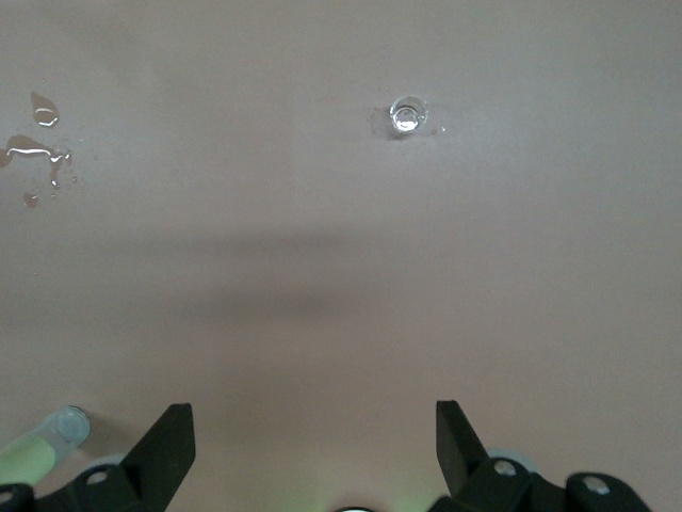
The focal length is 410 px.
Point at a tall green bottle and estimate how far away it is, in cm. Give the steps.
Location: (42, 451)
Opposite edges: (29, 431), (54, 465)
Size in the image = √((54 - 29)² + (465 - 431)²) = 42 px
Physical size ≈ 7.0 cm
Distance from the camera = focal length · physical size / size in the image = 410 · 7.0 / 42 = 68.3 cm
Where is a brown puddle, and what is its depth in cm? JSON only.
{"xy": [25, 143], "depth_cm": 63.7}
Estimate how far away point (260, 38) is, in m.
0.58
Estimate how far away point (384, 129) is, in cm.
59.1
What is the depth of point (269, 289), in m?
0.65
